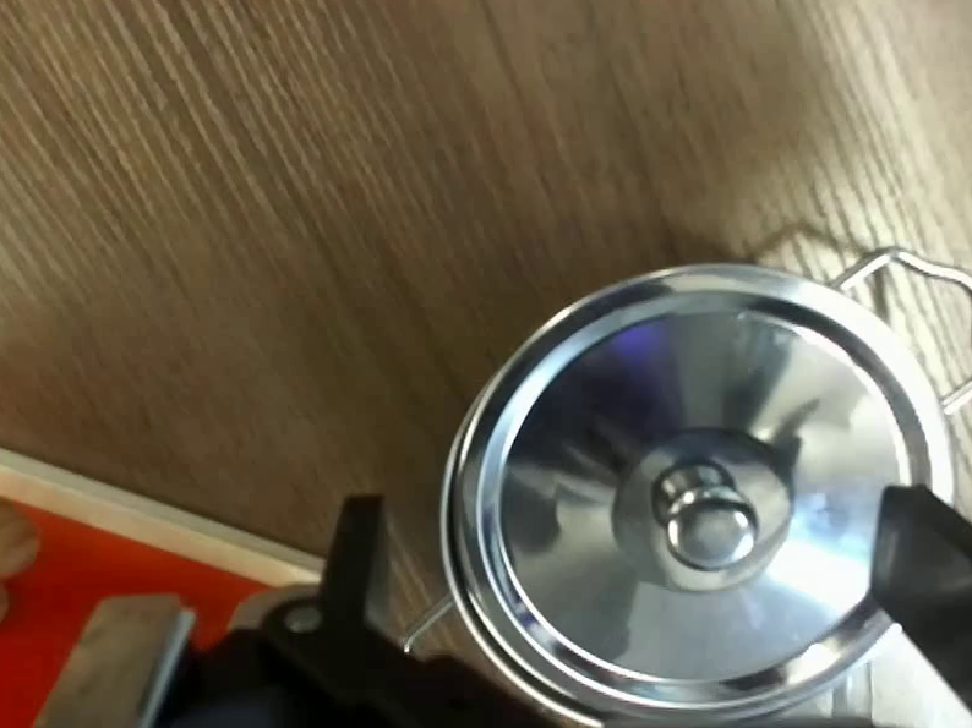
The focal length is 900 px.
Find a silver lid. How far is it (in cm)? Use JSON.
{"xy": [594, 411], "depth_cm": 18.6}
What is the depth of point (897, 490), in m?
0.16
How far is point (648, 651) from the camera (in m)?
0.20
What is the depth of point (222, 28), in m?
0.20
